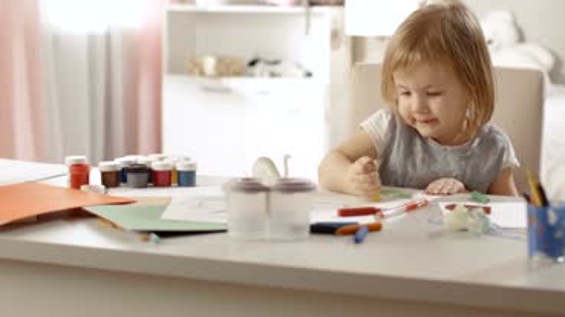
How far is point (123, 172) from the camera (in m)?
2.671
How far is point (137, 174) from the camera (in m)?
2.644
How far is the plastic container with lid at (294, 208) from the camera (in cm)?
218.4
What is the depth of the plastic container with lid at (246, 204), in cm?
217.6
